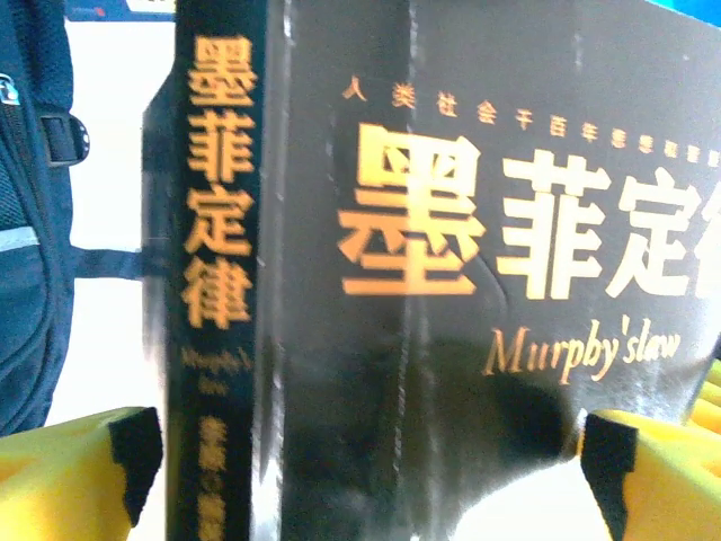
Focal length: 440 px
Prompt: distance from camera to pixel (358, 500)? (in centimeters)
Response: about 7.3 centimeters

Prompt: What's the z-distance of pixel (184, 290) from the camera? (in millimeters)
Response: about 62 millimeters

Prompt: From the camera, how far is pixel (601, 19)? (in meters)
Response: about 0.083 meters

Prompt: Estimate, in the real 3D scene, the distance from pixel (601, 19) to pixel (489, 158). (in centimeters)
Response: about 3.8 centimeters

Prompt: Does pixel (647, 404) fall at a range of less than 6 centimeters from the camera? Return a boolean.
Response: false

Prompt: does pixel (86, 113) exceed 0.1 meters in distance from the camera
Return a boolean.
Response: true

